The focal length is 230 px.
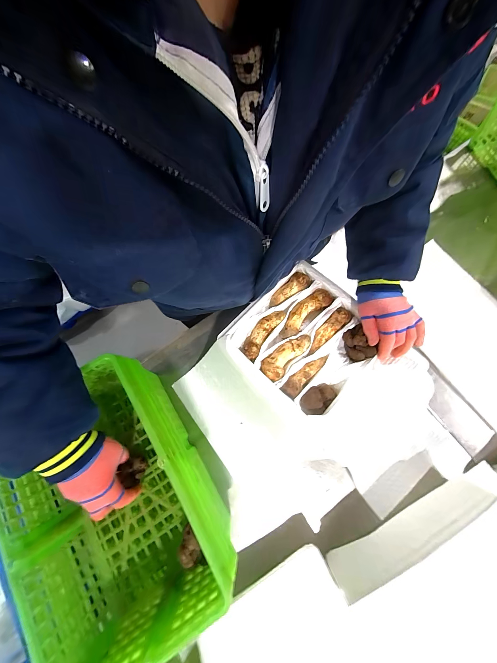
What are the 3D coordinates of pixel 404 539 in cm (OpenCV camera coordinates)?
(23.5, 31.4, 34.7)

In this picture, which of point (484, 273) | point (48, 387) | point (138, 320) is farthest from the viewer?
point (138, 320)

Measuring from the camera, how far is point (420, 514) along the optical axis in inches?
14.52

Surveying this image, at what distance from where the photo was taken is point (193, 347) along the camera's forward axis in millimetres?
501

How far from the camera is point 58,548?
31.5 cm

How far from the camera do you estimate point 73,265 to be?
0.538 feet

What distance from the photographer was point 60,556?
31.7 centimetres

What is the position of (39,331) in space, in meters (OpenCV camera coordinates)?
(-0.240, 0.000, 0.263)

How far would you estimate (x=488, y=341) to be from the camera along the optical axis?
50.8cm

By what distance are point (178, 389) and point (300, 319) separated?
288 millimetres

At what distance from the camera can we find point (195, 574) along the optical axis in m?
0.329

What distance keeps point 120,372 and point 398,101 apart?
1.237ft

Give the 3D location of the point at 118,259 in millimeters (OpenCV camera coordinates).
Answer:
(-94, -52, 166)

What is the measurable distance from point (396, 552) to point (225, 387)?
14.02 inches

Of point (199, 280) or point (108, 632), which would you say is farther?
point (108, 632)

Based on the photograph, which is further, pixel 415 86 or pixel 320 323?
pixel 320 323

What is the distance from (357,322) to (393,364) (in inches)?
3.63

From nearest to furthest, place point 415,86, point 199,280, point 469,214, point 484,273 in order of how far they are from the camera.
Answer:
point 415,86 → point 199,280 → point 484,273 → point 469,214

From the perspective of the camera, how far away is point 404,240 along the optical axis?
33.5 centimetres

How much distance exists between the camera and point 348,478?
414 mm

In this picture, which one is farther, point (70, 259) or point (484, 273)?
point (484, 273)

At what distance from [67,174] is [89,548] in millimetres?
491
